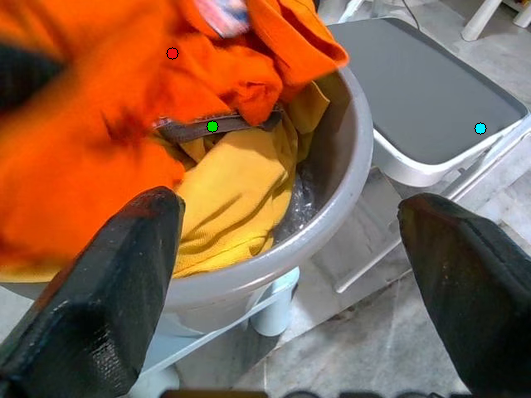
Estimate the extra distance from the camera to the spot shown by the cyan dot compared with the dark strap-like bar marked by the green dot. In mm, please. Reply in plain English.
The difference in camera distance, the spot shown by the cyan dot minus the dark strap-like bar marked by the green dot, is 330 mm.
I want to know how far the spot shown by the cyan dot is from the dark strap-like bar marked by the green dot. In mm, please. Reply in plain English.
The 3D distance between the spot shown by the cyan dot and the dark strap-like bar marked by the green dot comes to 531 mm.
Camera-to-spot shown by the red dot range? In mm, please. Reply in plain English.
Looking through the camera, the spot shown by the red dot is about 211 mm away.
